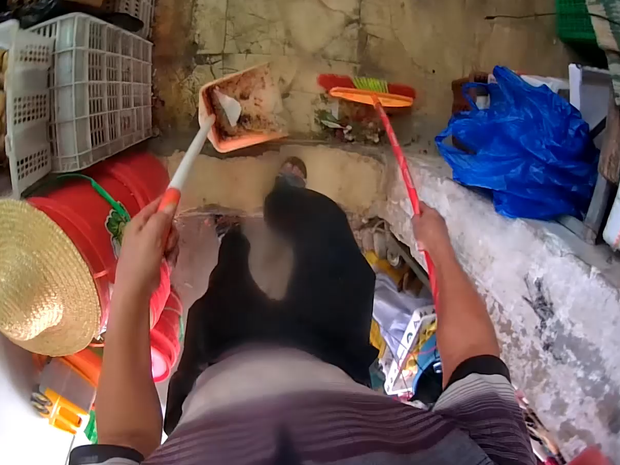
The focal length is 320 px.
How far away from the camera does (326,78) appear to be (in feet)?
3.551

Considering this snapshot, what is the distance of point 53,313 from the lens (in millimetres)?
433

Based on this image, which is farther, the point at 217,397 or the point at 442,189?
the point at 442,189

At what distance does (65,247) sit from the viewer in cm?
41.2

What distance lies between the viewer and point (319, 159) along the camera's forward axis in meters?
1.086

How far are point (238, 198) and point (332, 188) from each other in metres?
0.334

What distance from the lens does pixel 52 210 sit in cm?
43.0

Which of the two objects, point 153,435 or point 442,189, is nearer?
point 153,435

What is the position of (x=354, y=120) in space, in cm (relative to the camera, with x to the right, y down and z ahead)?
(17.6, -43.1, 115.9)

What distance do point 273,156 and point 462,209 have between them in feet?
2.081

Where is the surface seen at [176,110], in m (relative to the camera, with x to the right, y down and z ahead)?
(-0.481, -0.455, 1.024)

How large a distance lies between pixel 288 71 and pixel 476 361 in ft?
3.534

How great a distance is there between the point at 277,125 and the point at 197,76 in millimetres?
360

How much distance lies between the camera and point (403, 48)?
3.473 ft

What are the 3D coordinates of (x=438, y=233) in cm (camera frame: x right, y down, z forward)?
(24.4, 0.0, 56.7)

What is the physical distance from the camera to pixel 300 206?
0.702 meters

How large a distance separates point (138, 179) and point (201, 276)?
2.324 feet

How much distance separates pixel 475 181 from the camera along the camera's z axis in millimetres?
573

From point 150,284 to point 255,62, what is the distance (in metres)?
0.940

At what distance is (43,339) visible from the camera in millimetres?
475
